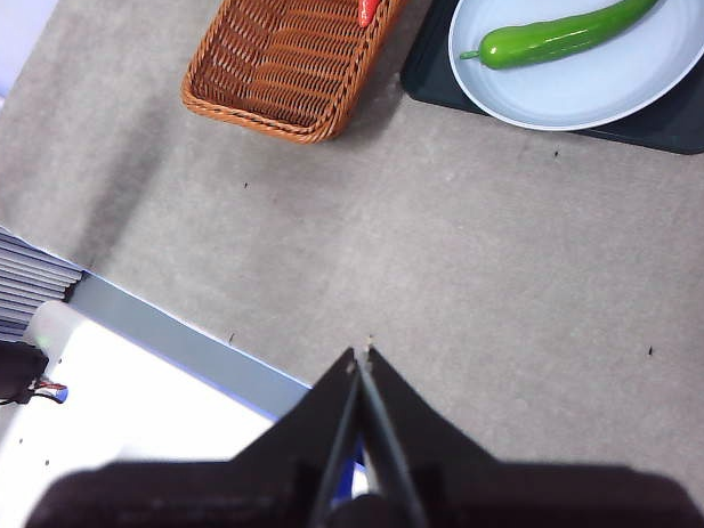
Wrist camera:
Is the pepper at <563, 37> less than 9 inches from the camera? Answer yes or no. no
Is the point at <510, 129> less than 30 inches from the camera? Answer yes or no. yes
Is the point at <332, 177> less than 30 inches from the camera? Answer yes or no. yes
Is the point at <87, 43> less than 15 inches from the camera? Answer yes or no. no
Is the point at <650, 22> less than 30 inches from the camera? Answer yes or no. yes
